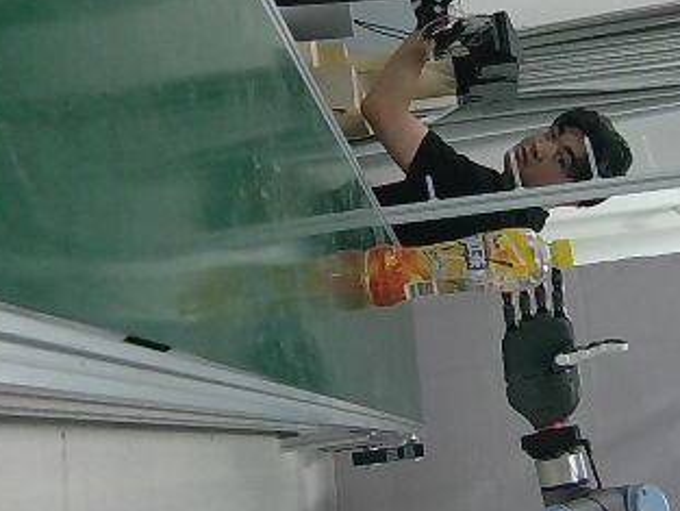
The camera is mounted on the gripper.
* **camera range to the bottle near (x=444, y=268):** 46 in.
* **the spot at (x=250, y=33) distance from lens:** 24 in.
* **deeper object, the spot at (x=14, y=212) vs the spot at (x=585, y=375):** The spot at (x=585, y=375).
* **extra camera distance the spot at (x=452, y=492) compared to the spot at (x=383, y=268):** 27 in.
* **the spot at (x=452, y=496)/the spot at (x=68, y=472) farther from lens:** The spot at (x=452, y=496).
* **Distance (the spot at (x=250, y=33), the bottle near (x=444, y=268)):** 24 in.
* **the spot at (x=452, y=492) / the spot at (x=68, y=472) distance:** 46 in.
